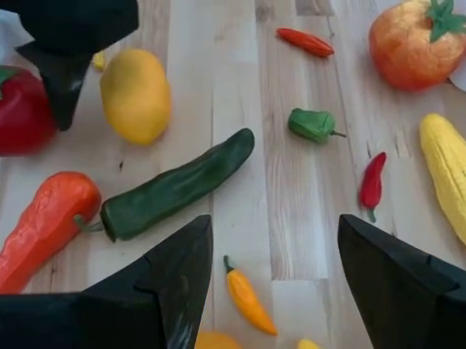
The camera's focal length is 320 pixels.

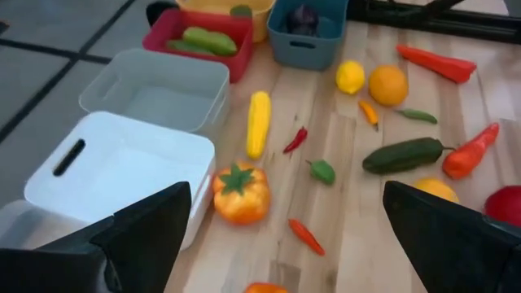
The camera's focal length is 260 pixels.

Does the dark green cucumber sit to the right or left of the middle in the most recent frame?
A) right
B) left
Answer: A
